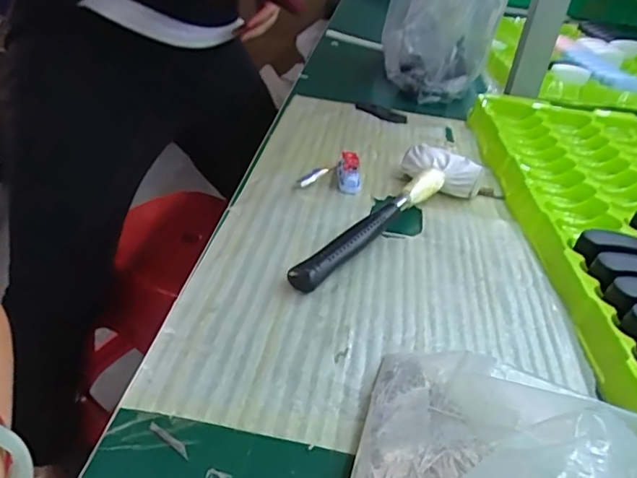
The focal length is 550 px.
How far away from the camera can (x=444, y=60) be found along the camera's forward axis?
0.739 meters

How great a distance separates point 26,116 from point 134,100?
6.22 inches

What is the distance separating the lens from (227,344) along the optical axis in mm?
343

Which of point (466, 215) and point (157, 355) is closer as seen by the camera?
point (157, 355)

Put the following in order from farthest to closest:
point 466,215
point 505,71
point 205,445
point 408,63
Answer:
point 505,71 > point 408,63 > point 466,215 > point 205,445

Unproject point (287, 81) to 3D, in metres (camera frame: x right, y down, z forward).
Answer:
(-0.126, -0.644, 2.263)

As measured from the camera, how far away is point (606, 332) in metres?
0.360

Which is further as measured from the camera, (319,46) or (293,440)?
(319,46)

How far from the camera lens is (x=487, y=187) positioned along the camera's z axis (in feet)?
1.809

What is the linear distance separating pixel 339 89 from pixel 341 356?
679 mm

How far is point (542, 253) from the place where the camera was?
0.452 meters

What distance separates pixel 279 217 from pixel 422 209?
5.34 inches

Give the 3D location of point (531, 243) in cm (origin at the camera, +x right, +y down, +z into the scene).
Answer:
(18.0, 0.4, 46.6)

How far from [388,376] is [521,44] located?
82.0 cm

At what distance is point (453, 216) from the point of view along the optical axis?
0.498 meters

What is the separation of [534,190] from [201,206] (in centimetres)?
61.0

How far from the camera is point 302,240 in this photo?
0.441 m

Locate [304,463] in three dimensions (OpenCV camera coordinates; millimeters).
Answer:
(-7, 114, 281)

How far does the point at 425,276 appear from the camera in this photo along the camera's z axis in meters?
0.422

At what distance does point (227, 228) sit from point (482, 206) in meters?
0.246

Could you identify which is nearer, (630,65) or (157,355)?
(157,355)

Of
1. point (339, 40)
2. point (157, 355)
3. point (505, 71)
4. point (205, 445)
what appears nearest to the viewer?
point (205, 445)

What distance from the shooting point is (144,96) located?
74.8 cm
